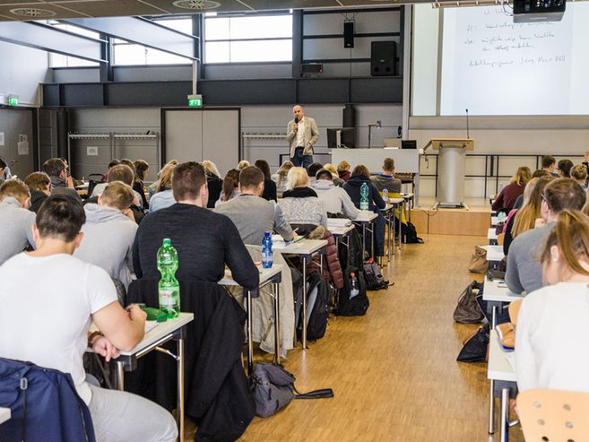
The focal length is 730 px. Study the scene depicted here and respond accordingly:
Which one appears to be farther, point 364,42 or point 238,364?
point 364,42

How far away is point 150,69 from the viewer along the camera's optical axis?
57.4 feet

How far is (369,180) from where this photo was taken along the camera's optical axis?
8.95 m

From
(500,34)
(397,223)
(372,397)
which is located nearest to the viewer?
(372,397)

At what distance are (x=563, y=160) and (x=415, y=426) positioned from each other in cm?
552

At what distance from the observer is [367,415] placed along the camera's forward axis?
418cm

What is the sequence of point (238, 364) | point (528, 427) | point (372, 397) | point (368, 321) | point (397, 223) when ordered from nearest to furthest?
point (528, 427) → point (238, 364) → point (372, 397) → point (368, 321) → point (397, 223)

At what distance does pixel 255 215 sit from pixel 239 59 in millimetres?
12433

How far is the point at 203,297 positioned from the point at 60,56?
15951mm

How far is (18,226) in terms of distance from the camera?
15.2 ft

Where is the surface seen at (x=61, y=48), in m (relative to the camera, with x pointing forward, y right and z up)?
(13.30, -4.28, 3.16)

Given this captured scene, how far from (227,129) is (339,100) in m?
2.77

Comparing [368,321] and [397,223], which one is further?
[397,223]

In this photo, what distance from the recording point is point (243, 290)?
15.5 ft

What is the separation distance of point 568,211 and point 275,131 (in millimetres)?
14221

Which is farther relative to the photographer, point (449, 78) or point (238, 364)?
point (449, 78)

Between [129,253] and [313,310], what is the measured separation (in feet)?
6.64

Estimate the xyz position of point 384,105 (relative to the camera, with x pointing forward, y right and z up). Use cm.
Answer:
(1587, 195, 251)

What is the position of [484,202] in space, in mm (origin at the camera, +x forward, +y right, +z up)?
(14583, 3783, 374)

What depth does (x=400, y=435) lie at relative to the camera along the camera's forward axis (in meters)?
3.90

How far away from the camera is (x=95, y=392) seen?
2.60 meters

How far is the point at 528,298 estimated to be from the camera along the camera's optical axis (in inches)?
87.9
